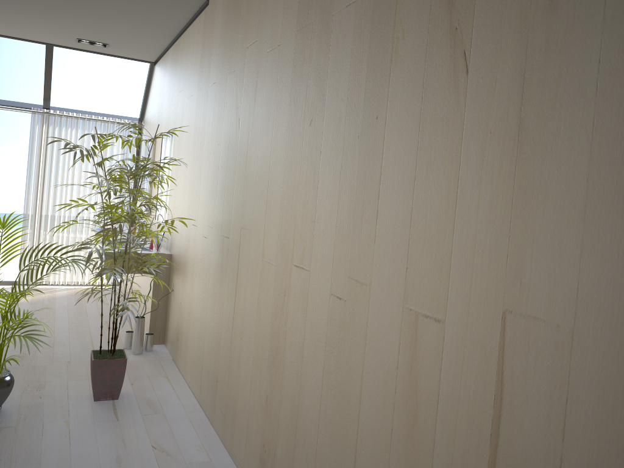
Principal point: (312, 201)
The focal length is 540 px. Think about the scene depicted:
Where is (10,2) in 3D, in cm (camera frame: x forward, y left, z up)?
(451, 252, 166)

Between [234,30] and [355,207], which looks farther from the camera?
[234,30]

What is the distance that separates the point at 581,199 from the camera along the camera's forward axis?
1.03 metres

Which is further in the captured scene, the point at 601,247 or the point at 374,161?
the point at 374,161

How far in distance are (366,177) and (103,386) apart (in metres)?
2.44

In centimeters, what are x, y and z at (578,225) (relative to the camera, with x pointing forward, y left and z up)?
(103, -51, -5)

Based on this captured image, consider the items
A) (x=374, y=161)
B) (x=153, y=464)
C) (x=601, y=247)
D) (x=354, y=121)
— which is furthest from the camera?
(x=153, y=464)

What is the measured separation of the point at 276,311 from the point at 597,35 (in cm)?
171

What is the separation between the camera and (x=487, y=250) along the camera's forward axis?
1.24 meters

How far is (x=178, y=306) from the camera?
417 cm

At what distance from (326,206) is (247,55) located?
1.41m

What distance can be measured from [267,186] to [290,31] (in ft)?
2.37

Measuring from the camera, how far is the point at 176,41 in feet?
16.8

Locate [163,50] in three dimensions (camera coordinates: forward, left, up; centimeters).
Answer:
(568, 157, 159)

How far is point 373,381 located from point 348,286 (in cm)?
32

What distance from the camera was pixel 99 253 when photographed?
3041mm

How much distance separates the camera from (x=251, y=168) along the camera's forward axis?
2.82m

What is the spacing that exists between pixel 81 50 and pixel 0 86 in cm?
1112

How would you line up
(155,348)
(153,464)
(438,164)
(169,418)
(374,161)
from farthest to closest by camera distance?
(155,348)
(169,418)
(153,464)
(374,161)
(438,164)

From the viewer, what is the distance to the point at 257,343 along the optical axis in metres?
2.56

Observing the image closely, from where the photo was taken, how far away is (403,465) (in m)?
1.47

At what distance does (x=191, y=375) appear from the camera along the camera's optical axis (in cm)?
367

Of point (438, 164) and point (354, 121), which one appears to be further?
point (354, 121)
